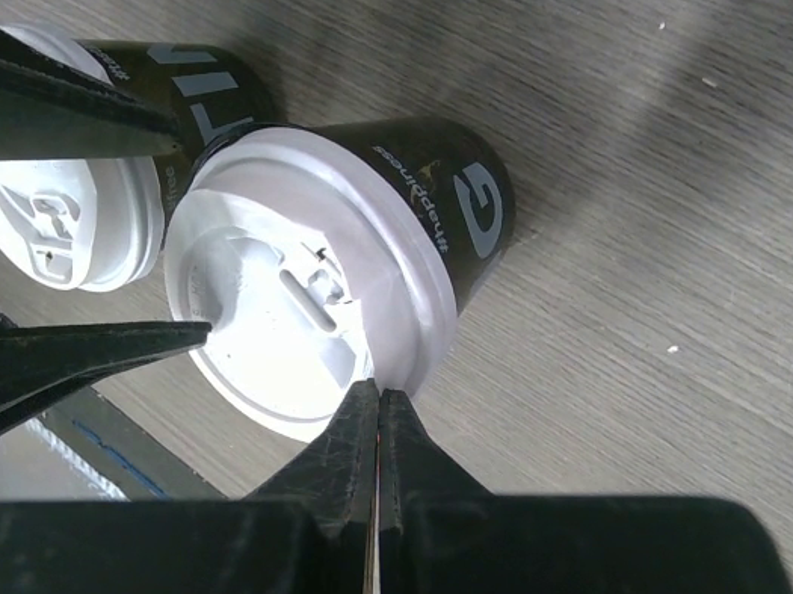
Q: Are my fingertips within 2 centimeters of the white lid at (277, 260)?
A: Nope
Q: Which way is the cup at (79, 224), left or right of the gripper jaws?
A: left
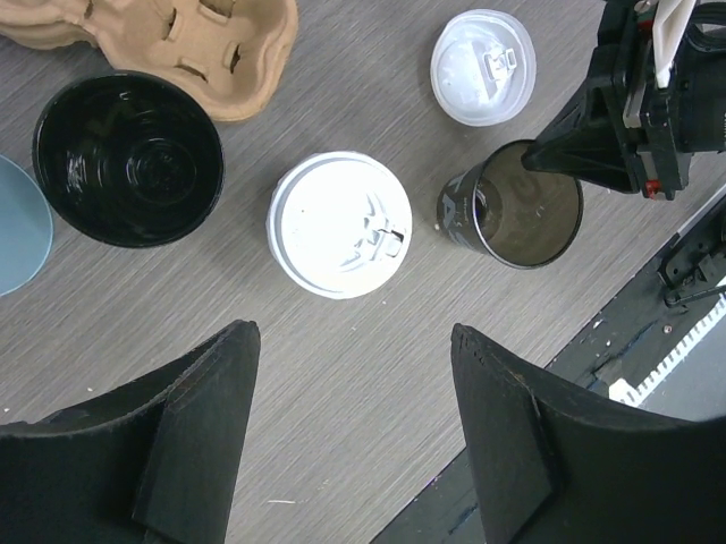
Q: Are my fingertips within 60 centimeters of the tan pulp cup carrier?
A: Yep
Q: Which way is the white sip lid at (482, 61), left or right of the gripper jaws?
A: right
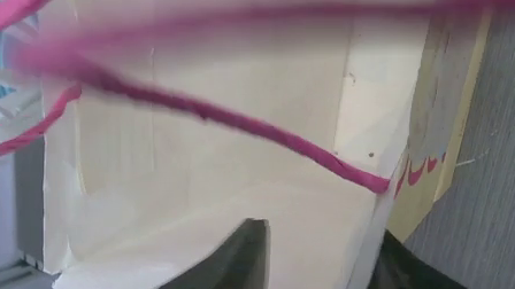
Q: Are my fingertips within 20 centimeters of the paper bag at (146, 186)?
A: Yep
